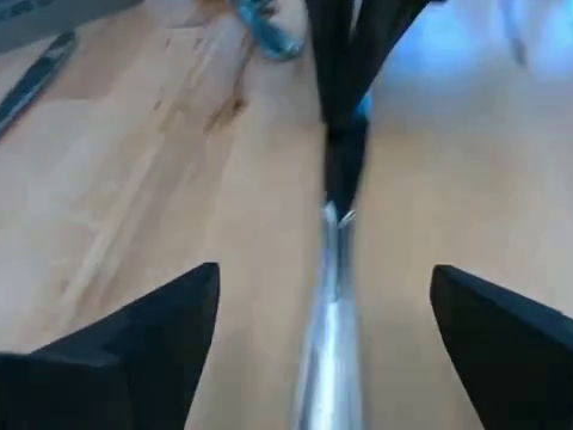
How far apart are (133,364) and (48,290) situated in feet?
0.33

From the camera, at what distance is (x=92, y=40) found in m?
0.28

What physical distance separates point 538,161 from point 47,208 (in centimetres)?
21.1

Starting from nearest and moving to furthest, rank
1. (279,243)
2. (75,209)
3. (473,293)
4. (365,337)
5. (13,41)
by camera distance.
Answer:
(473,293), (365,337), (279,243), (75,209), (13,41)

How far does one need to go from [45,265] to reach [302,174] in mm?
110

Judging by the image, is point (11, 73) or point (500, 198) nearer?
point (500, 198)

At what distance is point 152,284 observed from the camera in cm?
14.0

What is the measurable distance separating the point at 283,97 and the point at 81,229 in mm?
117

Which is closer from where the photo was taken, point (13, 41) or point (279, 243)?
point (279, 243)

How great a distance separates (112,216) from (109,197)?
0.042 feet

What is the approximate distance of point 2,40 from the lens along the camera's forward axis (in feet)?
0.94

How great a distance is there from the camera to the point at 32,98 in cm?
23.9

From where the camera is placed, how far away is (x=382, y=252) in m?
0.14

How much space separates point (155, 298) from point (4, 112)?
0.22m

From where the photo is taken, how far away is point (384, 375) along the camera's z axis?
0.11 metres

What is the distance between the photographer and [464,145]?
165mm

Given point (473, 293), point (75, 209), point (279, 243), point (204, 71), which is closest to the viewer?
point (473, 293)

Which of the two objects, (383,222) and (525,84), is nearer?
(383,222)

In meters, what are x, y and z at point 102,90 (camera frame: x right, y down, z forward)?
(-0.113, -0.076, 0.235)

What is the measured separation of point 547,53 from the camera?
0.20m

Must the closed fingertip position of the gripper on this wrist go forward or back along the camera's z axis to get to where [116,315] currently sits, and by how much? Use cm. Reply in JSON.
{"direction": "back", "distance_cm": 3.8}

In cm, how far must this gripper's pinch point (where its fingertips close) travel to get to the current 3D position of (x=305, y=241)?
3.6

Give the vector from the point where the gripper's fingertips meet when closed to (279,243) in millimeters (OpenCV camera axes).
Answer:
(-12, -10, 36)

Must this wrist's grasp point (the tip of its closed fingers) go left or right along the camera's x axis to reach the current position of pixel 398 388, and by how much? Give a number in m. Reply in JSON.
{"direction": "right", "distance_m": 0.023}

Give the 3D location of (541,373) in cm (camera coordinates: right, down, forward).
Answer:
(4.4, 2.8, 6.7)

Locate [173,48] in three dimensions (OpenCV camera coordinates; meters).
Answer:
(-0.075, -0.111, 0.258)

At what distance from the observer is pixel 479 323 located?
0.08 meters
